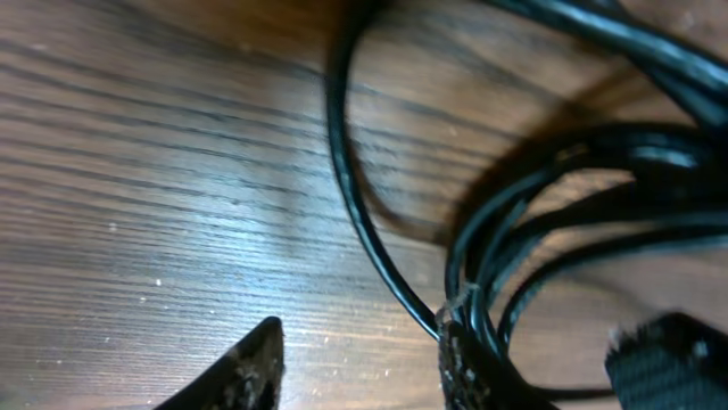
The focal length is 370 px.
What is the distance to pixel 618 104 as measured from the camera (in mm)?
81

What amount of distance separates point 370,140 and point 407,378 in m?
0.123

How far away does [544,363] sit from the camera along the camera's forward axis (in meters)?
0.165

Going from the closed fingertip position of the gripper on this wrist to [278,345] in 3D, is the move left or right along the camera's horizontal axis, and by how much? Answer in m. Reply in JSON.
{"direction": "left", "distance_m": 0.020}

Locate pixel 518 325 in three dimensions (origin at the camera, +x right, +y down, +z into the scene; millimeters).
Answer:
(58, 45, 140)

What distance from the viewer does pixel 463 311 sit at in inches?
4.54

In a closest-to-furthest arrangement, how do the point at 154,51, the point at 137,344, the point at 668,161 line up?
the point at 154,51
the point at 668,161
the point at 137,344

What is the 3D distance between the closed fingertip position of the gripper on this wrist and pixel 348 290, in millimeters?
23

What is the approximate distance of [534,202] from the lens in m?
0.096

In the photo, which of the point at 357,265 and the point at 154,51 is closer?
the point at 154,51

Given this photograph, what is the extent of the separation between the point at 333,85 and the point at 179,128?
33mm

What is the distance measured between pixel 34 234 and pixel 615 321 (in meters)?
0.193

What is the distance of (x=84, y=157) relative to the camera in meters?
0.078

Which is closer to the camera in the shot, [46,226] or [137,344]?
[46,226]

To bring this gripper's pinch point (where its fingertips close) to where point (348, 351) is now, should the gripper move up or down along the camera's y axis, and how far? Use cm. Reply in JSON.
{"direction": "down", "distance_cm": 2.2}

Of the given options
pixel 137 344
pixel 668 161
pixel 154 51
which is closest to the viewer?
pixel 154 51

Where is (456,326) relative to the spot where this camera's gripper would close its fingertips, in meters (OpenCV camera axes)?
(0.022, -0.005, -0.009)

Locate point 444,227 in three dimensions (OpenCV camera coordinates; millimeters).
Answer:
(22, 6, 102)

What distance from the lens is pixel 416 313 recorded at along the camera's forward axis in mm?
123

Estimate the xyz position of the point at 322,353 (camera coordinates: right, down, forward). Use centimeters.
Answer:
(-1.6, 5.7, 14.2)

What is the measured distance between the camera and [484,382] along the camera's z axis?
0.062m

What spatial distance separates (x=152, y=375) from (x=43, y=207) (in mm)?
86

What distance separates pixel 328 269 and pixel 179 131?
2.16 inches

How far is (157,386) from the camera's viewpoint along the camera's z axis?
148 millimetres

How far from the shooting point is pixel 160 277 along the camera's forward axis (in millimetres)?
105

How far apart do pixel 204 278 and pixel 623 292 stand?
142 mm
